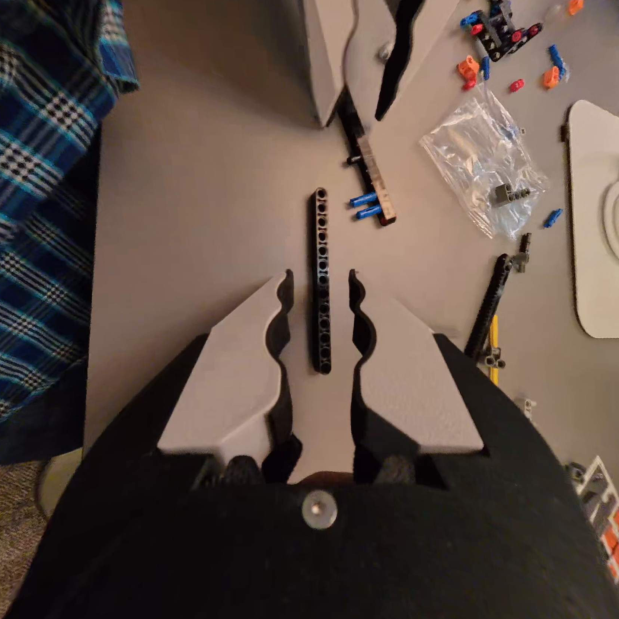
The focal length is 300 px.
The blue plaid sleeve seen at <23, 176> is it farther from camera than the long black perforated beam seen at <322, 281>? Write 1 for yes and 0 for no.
0
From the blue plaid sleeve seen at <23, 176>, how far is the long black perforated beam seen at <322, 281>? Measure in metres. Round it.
0.12m
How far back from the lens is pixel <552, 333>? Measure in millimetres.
245mm
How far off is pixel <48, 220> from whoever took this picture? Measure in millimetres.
153mm
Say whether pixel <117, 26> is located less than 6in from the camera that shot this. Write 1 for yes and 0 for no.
1
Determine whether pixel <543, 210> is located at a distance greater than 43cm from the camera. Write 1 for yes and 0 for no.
0
